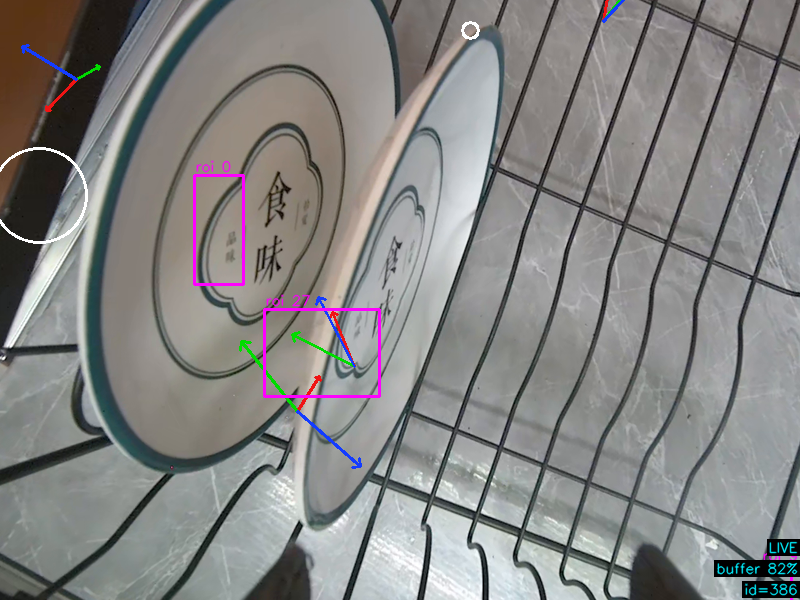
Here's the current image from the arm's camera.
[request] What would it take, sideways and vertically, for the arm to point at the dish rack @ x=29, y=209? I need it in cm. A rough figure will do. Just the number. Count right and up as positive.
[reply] [-11, 5]
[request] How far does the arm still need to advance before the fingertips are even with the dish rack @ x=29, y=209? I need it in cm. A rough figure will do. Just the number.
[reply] 6
